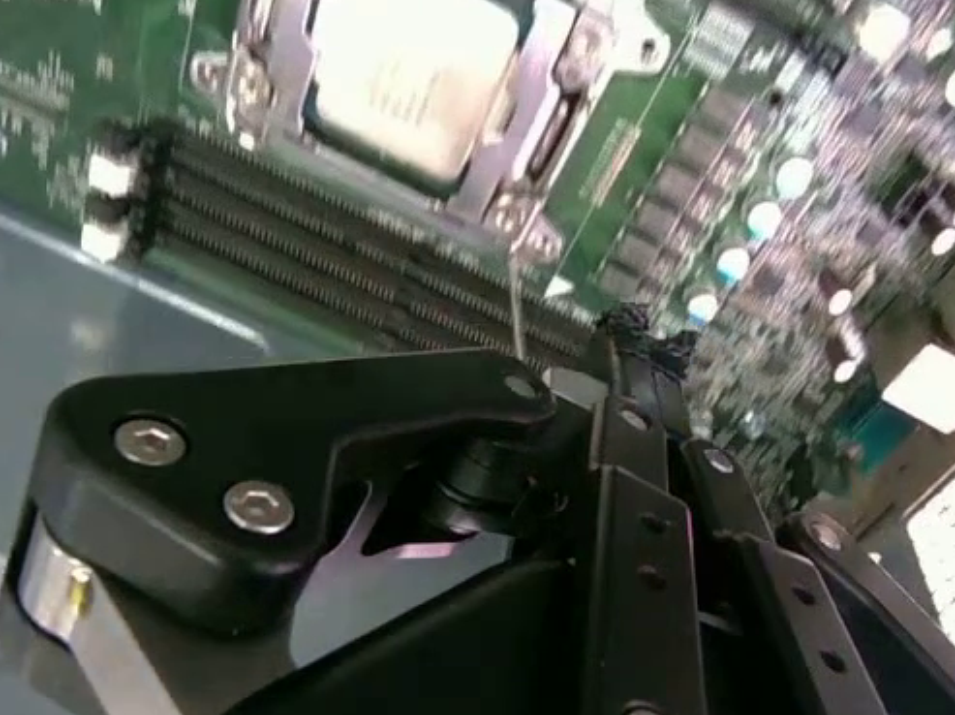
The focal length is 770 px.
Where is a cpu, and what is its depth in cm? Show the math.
Pixel: (403, 66)
Opposite edges: (318, 28), (491, 106)
Span in the image = √((491 − 318)² + (106 − 28)²) = 190 px
Actual span ≈ 4.3 cm
Depth = focal length × actual span / span in the image = 770 × 4.3 / 190 = 17.4 cm
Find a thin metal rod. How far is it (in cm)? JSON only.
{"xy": [516, 283], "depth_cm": 21.7}
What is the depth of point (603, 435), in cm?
11.2
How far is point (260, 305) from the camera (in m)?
0.228
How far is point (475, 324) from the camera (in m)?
0.225
